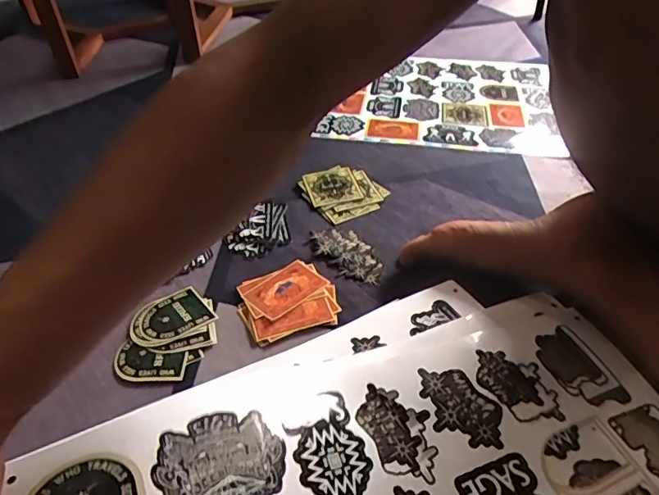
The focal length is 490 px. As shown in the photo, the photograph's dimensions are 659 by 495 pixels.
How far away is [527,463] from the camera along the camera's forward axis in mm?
351

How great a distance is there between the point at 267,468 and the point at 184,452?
5.1 centimetres

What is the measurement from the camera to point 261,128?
27.8 centimetres

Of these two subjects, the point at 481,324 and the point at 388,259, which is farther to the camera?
the point at 388,259

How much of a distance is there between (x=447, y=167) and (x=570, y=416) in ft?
1.25

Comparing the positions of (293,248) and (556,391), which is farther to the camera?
(293,248)

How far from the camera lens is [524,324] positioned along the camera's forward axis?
0.45 meters

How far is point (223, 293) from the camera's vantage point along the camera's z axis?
20.12 inches

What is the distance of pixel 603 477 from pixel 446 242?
24.0cm

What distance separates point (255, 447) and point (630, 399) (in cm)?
30.9

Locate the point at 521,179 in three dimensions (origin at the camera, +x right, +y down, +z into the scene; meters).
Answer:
(0.256, -0.091, 0.647)

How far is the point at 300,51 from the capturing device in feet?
0.89

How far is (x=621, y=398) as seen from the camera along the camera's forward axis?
1.312ft

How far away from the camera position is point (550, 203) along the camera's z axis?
60.0 cm

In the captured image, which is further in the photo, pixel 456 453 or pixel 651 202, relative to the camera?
pixel 651 202

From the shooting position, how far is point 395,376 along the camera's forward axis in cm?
39.3

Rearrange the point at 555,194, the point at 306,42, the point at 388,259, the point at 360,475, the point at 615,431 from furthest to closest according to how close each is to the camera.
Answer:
the point at 555,194 > the point at 388,259 > the point at 615,431 > the point at 360,475 > the point at 306,42

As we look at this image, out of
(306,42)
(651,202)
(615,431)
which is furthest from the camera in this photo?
(651,202)

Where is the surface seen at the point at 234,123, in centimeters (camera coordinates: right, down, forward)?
(-5.2, -6.8, 26.5)

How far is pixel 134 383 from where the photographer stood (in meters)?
0.44

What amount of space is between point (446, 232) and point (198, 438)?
1.022 ft

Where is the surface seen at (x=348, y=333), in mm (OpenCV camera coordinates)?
(18, 80, 447)

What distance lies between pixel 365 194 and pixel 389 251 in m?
0.10
